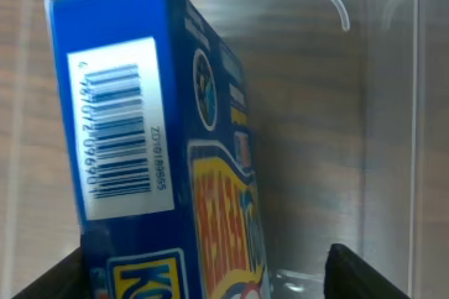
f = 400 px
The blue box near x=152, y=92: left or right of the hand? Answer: left
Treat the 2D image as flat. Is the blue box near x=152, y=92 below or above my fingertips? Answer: above
